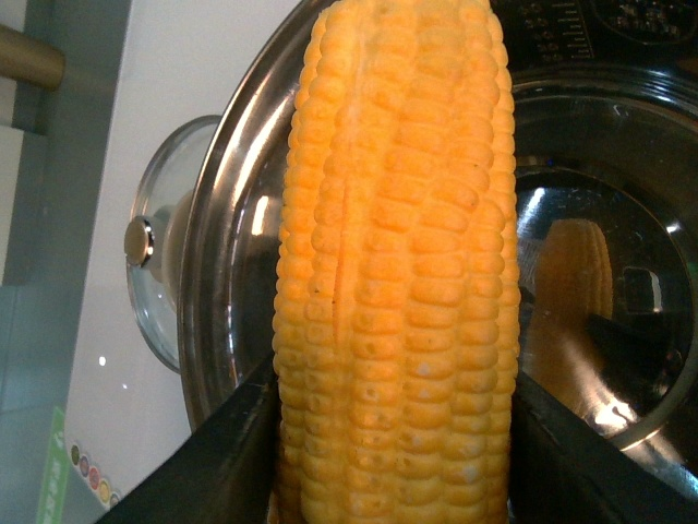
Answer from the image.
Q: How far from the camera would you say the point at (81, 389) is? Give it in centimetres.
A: 55.8 centimetres
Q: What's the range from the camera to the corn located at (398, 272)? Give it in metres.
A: 0.071 metres
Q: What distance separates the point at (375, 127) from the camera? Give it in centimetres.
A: 7.4 centimetres
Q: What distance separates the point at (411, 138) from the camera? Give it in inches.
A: 2.9 inches
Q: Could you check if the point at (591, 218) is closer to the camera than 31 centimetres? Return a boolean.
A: true
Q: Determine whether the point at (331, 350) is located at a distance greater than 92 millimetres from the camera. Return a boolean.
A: false
